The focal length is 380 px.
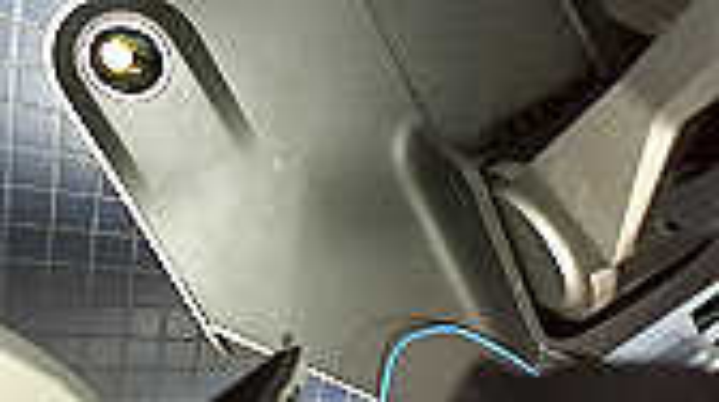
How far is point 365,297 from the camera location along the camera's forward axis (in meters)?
0.315

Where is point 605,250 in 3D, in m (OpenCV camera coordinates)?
(0.146, 0.022, 0.221)

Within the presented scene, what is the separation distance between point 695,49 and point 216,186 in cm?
27.9

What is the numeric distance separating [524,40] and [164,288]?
15.34 inches

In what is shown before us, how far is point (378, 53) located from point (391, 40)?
0.108 feet

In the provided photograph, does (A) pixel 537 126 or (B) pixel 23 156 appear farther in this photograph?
(A) pixel 537 126

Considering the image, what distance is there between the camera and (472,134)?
35.4 cm

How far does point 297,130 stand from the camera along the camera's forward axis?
0.976 ft

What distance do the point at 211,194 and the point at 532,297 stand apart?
265mm

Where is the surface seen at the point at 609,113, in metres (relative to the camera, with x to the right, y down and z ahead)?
(0.125, -0.048, 0.186)

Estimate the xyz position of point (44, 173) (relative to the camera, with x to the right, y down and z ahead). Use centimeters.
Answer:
(-23.9, -3.0, 29.5)

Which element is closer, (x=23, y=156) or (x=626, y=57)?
(x=23, y=156)

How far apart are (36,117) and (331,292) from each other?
25.9 centimetres

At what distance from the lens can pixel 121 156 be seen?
0.905 ft

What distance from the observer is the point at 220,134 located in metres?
0.284

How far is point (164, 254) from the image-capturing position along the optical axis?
0.294 m

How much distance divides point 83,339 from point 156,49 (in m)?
0.268

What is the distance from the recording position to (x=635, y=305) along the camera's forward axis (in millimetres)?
327

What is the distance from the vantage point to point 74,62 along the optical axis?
25.9 centimetres

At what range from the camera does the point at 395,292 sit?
1.046ft

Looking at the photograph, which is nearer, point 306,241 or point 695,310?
point 306,241
